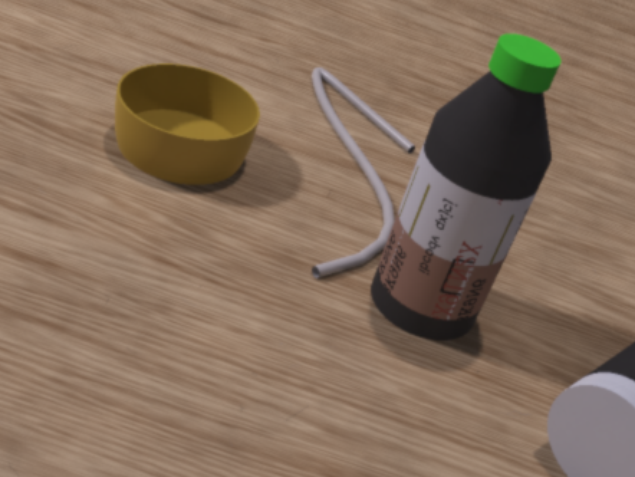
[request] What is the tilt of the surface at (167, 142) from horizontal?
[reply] approx. 89°
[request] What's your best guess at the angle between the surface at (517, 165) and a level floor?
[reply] approx. 62°
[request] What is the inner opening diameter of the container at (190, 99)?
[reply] approx. 0.078 meters
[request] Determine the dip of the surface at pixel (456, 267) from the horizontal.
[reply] approx. 90°
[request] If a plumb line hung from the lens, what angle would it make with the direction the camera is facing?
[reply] approx. 54°
